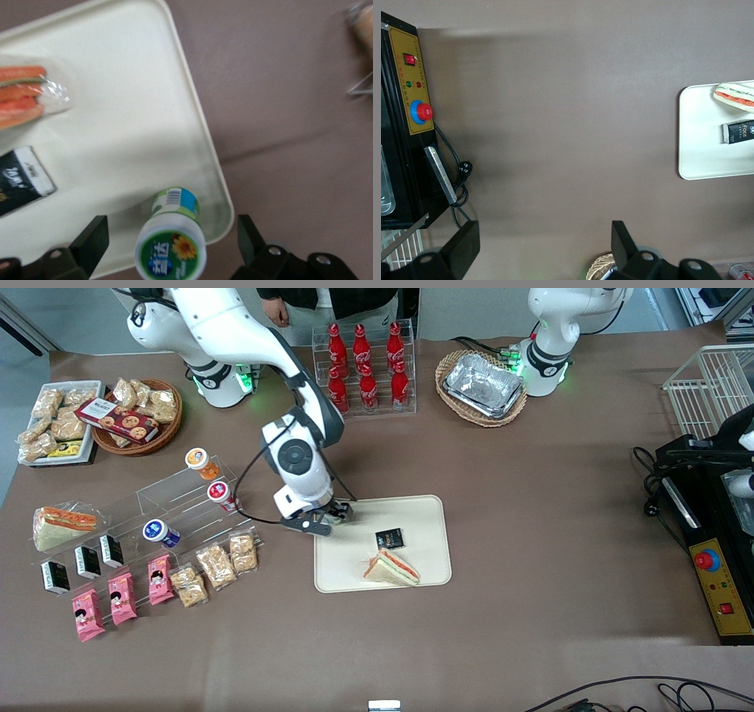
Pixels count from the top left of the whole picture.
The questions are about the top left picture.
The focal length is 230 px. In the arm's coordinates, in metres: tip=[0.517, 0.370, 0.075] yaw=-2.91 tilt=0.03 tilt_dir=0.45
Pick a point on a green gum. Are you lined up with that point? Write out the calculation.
Green gum: at (173, 240)
Where the gripper would land: (182, 182)
Error right in the image ≈ -0.003 m
Error up in the image ≈ -0.018 m
Image right, in the arm's axes = (cos(yaw), sin(yaw)) = (cos(-2.91), sin(-2.91)) = (-0.973, -0.230)
Image up, in the arm's axes = (-sin(yaw), cos(yaw)) = (0.230, -0.973)
Move = error right × image right + error up × image up = -0.003 × (-0.973, -0.230) + (-0.018) × (0.230, -0.973) = (-0.001, 0.018) m
Target = tip + move = (0.517, 0.370) + (-0.001, 0.018) = (0.516, 0.388) m
Distance to move = √((-0.001)² + 0.018²) = 0.018 m
Lined up (within 0.02 m)? 0.018 < 0.02, so yes
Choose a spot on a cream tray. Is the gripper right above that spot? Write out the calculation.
Cream tray: at (134, 87)
Where the gripper would land: (182, 182)
Error right in the image ≈ -0.044 m
Error up in the image ≈ 0.096 m
Image right, in the arm's axes = (cos(yaw), sin(yaw)) = (cos(-2.91), sin(-2.91)) = (-0.973, -0.230)
Image up, in the arm's axes = (-sin(yaw), cos(yaw)) = (0.230, -0.973)
Move = error right × image right + error up × image up = -0.044 × (-0.973, -0.230) + 0.096 × (0.230, -0.973) = (0.065, -0.083) m
Target = tip + move = (0.517, 0.370) + (0.065, -0.083) = (0.582, 0.287) m
Distance to move = √(0.065² + (-0.083)²) = 0.105 m
Lined up (within 0.02 m)? 0.105 ≥ 0.02, so no
